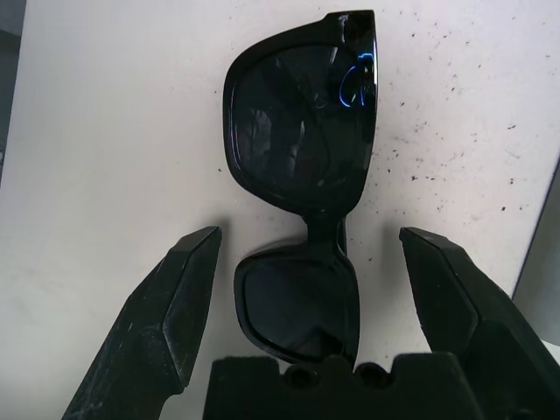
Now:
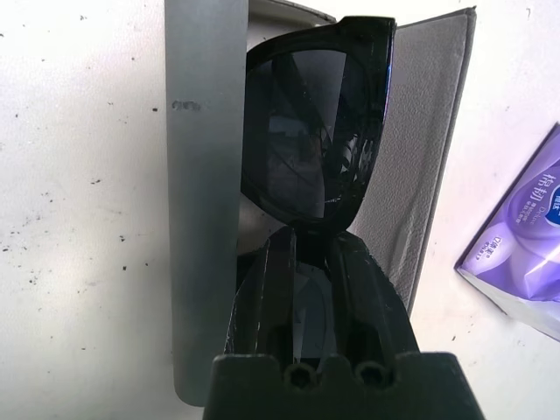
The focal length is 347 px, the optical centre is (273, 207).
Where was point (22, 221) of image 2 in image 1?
[450, 156]
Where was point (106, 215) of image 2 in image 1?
[507, 158]
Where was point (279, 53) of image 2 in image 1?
moved
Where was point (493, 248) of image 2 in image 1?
out of view
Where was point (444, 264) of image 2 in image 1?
out of view
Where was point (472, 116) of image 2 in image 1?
out of view
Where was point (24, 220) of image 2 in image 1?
[452, 155]
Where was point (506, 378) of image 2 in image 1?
out of view
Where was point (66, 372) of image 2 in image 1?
hidden
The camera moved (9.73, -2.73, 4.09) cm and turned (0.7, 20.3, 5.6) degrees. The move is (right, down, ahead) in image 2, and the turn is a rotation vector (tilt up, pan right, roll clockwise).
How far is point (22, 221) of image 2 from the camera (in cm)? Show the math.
Match in image 1: (450, 156)
Lens distortion: small
Corrected for the turn = (450, 156) rotated by (-0.7, -20.3, -5.6) degrees = (309, 156)
Parallax in x = 309 - 22 = 287 px
Pixels from centre = 309 - 273 = 36 px
Depth = (focal length × move right - pixels from centre × move ahead) / parallax = (347 × 9.73 - 36 × 4.09) / 287 = (3376.31 - 147.24) / 287 = 3229.07 / 287 = 11.3 cm
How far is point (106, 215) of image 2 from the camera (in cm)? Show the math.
Match in image 1: (507, 158)
Lens distortion: small
Corrected for the turn = (507, 158) rotated by (-0.7, -20.3, -5.6) degrees = (353, 155)
Parallax in x = 353 - 106 = 247 px
Pixels from centre = 353 - 273 = 80 px
Depth = (focal length × move right - pixels from centre × move ahead) / parallax = (347 × 9.73 - 80 × 4.09) / 247 = (3376.31 - 327.2) / 247 = 3049.11 / 247 = 12.3 cm
